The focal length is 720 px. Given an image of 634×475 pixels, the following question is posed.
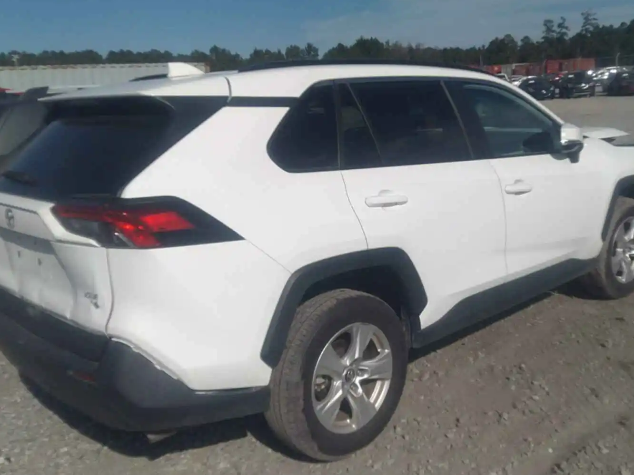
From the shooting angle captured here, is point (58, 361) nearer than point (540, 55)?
Yes

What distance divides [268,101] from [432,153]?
41.9 inches

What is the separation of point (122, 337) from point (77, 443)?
128 cm

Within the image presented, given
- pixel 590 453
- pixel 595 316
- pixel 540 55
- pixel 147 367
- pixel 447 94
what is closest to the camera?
pixel 147 367

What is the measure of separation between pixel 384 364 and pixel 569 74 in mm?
41039

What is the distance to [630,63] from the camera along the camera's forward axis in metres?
51.0

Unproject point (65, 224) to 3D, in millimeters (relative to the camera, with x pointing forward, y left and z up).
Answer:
(2996, 1018, 53)

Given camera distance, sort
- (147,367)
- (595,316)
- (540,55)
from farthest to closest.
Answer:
(540,55) > (595,316) > (147,367)

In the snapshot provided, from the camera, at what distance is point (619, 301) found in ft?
17.6

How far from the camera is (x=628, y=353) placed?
4477 millimetres

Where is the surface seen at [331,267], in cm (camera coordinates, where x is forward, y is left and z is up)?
(325, -7, -14)

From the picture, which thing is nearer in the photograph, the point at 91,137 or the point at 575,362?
the point at 91,137

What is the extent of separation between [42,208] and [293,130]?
113cm

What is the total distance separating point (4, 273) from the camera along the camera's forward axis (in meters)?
3.63

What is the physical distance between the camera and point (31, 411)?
13.9 feet

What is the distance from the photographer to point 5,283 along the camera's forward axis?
3637 millimetres

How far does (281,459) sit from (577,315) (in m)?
2.66

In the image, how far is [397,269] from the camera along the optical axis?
11.6 feet

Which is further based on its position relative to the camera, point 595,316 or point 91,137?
point 595,316

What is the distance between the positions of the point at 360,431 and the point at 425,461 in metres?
0.34

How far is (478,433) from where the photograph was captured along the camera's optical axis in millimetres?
3660

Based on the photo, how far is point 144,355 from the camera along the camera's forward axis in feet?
9.38

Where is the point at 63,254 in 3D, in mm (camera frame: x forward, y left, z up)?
(3047, 1044, -70)
